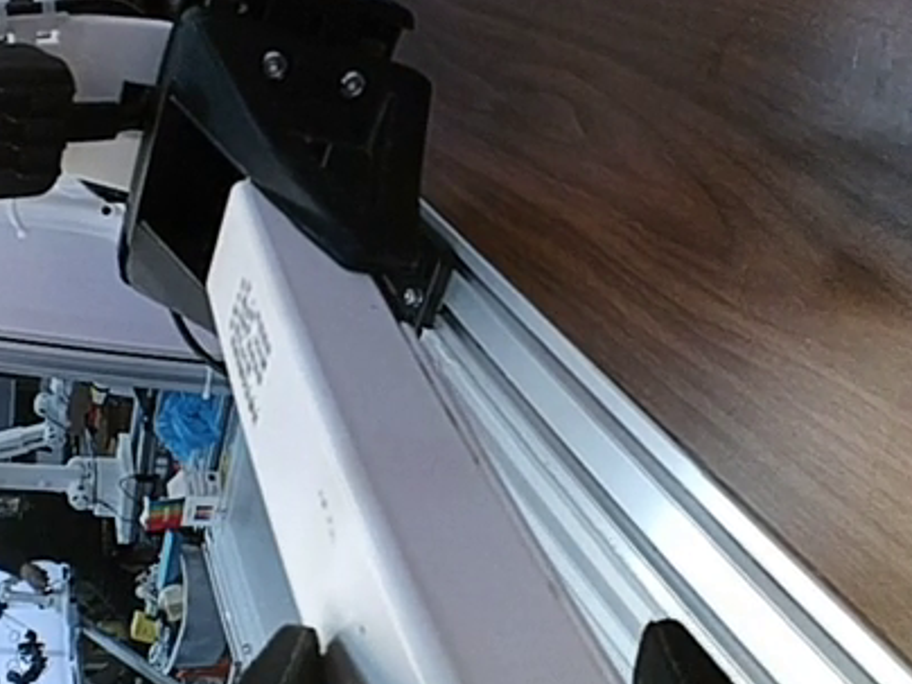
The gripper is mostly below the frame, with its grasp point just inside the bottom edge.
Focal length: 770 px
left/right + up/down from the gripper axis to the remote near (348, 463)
left by 1.7 centimeters / up by 2.4 centimeters
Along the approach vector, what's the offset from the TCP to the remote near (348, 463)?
1.3 centimeters
